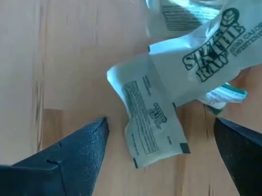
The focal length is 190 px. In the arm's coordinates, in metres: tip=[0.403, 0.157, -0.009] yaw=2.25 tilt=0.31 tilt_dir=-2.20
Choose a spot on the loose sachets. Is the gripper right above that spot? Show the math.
Loose sachets: pixel (200, 75)
Spot straight below the gripper: (163, 124)
Gap right in the image ≈ 0.016 m
Gap up in the image ≈ 0.028 m
Image right, in the arm's axes = (cos(yaw), sin(yaw)) = (cos(2.25), sin(2.25)) = (-0.628, 0.778)
Image up, in the arm's axes = (-sin(yaw), cos(yaw)) = (-0.778, -0.628)
Move = gap right · image right + gap up · image up = 0.016 · (-0.628, 0.778) + 0.028 · (-0.778, -0.628) = (-0.032, -0.005) m
Target = tip + move = (0.403, 0.157) + (-0.032, -0.005) = (0.371, 0.152) m
Distance to move = √((-0.032)² + (-0.005)²) = 0.032 m
Lined up (within 0.02 m)? 0.032 ≥ 0.02, so no
